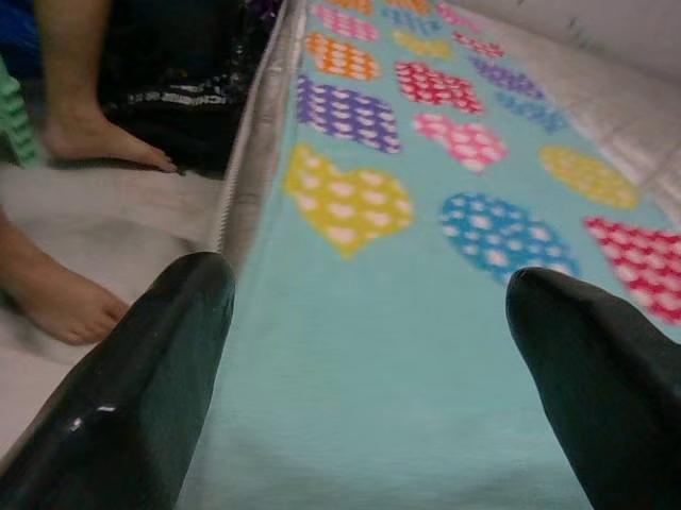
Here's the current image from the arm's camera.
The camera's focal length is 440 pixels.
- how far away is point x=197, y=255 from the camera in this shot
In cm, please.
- 9.6 centimeters
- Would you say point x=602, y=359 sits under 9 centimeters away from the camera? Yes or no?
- yes
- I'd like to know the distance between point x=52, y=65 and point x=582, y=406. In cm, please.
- 96.4 centimeters
